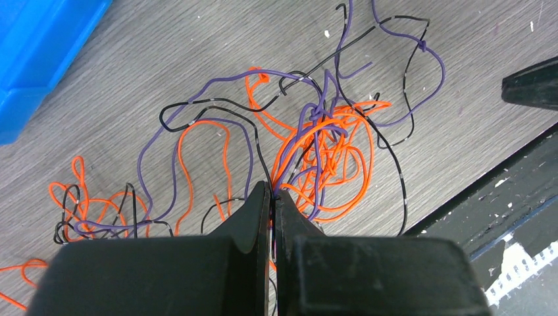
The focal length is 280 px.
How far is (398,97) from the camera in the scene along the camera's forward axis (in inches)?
9.43

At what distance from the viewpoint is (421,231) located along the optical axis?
0.27 metres

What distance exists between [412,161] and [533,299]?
0.23 metres

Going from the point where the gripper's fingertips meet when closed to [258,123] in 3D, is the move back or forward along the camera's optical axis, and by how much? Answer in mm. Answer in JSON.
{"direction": "forward", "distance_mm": 76}

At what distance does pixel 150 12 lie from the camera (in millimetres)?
197

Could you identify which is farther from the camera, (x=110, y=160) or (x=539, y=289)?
(x=539, y=289)

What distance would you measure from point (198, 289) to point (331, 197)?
226 mm

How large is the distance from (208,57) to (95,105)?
8.9cm

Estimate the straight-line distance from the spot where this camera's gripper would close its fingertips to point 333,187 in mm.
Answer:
110

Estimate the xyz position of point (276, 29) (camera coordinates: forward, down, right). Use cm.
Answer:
(21.3, -9.7, -0.2)

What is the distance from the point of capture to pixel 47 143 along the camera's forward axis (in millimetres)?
204

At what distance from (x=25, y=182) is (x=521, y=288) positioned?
0.47 m

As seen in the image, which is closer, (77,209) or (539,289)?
(77,209)

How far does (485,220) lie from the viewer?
0.28 meters

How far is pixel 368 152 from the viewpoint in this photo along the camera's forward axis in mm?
245

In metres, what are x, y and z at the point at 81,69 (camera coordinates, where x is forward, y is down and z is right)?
(0.198, -0.063, -0.138)

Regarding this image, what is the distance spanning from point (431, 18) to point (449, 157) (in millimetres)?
121

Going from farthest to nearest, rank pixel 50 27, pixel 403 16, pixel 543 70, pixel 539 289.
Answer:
1. pixel 539 289
2. pixel 403 16
3. pixel 50 27
4. pixel 543 70

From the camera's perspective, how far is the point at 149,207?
224mm

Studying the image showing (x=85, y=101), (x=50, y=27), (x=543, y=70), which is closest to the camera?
(x=543, y=70)

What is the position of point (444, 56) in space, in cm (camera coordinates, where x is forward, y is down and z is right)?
(23.9, -8.7, 14.0)

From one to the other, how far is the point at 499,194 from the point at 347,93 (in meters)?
0.19

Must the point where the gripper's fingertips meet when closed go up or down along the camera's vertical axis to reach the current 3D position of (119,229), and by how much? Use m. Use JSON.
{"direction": "down", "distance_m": 0.038}

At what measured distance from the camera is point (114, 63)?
20.0cm

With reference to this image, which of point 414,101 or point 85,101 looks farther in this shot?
point 414,101

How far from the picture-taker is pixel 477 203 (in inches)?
10.79

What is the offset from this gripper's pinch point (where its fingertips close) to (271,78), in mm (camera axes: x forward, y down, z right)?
(70, -80, -3)
